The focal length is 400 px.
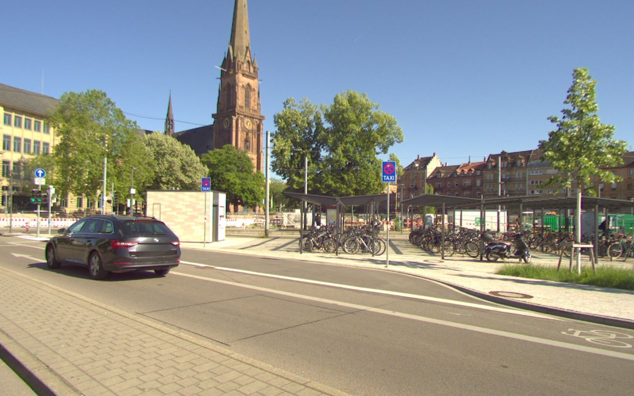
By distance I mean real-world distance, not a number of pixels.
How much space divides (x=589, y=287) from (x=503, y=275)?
2602mm

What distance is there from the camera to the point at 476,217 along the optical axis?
153 ft

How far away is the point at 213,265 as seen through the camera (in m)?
12.9

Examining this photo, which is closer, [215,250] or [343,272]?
[343,272]

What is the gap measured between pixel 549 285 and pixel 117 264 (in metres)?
9.90

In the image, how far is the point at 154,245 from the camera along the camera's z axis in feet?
29.8

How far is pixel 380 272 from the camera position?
36.6 feet

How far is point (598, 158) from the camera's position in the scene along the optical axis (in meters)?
11.1

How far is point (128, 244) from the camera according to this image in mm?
8611

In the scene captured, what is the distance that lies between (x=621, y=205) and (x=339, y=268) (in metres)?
12.7

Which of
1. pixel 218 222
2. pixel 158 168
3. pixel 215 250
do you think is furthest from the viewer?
pixel 158 168

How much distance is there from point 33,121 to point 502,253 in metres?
83.9

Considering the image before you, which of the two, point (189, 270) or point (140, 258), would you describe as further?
point (189, 270)

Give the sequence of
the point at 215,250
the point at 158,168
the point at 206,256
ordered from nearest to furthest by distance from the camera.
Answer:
the point at 206,256 → the point at 215,250 → the point at 158,168

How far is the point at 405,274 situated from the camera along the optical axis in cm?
1091

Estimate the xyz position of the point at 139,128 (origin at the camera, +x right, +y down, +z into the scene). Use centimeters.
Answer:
(-2979, -1123, 6694)

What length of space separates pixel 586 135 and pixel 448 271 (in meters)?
5.21

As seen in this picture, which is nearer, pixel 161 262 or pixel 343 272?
pixel 161 262

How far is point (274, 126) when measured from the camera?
212 feet

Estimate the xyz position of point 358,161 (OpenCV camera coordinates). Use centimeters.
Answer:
(588, -507, 5768)

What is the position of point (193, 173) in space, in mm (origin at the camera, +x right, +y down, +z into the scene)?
(-22857, -4504, 74099)

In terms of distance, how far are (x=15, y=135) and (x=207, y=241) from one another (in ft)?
224

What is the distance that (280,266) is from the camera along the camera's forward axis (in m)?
12.6
